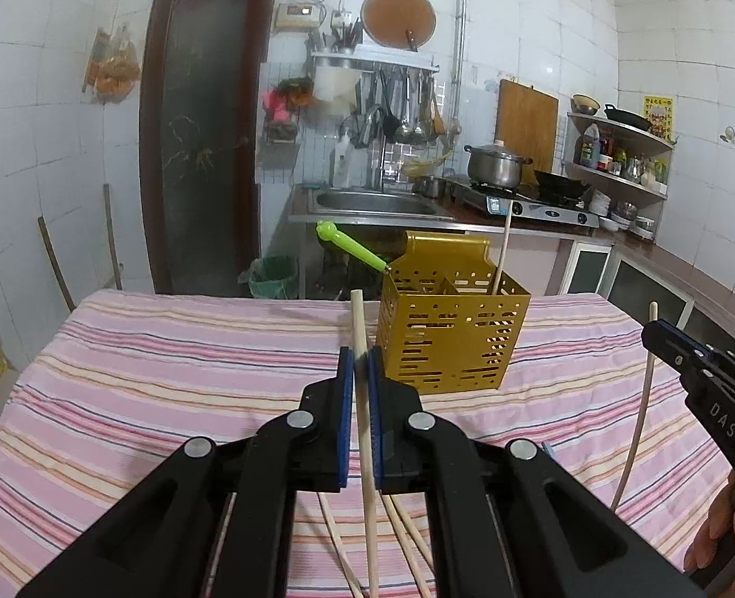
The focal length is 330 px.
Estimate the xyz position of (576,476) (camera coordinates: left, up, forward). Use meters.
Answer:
(-0.213, -0.185, 0.248)

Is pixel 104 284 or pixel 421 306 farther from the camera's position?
pixel 104 284

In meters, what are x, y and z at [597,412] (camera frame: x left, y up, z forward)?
(-0.291, -0.149, 0.323)

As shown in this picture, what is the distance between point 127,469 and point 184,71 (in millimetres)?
1646

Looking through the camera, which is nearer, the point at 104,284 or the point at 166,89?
the point at 166,89

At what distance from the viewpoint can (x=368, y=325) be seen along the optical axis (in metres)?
0.47

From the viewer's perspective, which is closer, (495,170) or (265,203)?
(495,170)

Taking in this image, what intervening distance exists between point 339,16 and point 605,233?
170.3 cm

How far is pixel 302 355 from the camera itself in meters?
0.40

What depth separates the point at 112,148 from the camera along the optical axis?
1.16 m

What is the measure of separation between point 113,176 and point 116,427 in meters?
1.64

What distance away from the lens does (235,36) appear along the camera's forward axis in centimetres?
105.9

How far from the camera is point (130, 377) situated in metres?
0.30

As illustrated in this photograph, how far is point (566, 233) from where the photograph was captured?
3.960 ft

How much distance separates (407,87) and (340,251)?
83.9 centimetres

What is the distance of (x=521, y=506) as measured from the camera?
0.166 ft

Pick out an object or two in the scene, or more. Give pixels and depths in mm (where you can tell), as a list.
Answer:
- yellow perforated utensil holder [453,331]: 324 mm
- wooden chopstick [366,464]
- green-handled spoon [355,249]: 322 mm
- pink striped tablecloth [148,379]: 309 mm

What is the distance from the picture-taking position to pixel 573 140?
155.5 centimetres
